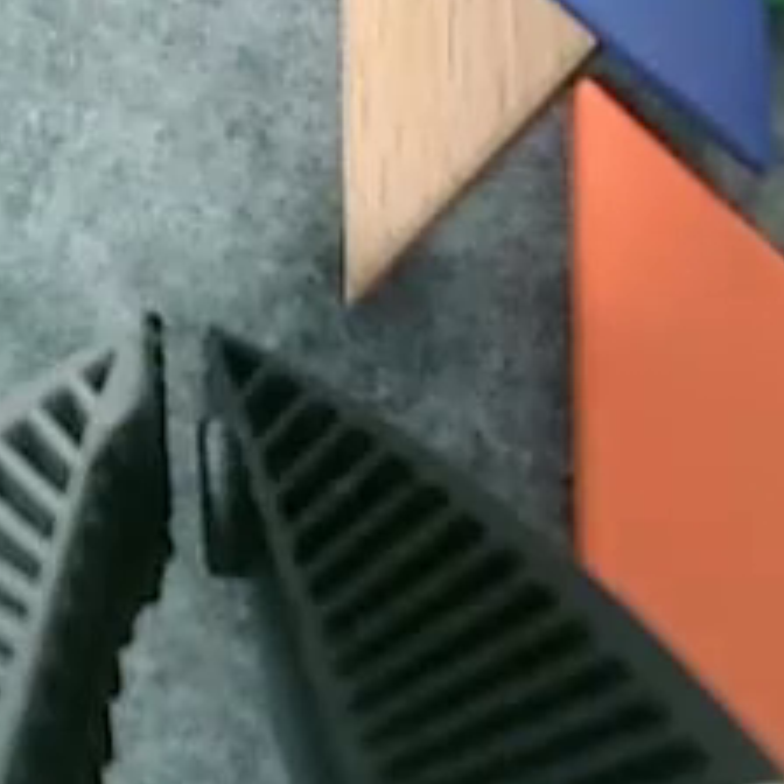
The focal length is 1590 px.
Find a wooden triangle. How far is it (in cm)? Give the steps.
Pixel: (439, 47)
Edge pixels: (339, 57), (591, 52)
Apparent span = √((591 − 339)² + (57 − 52)²) = 252 px
Actual span ≈ 2.2 cm
Distance = focal length × actual span / apparent span = 1590 × 2.2 / 252 = 13.9 cm
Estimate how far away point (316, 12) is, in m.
0.147
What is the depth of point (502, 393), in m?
0.141
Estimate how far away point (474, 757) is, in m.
0.082
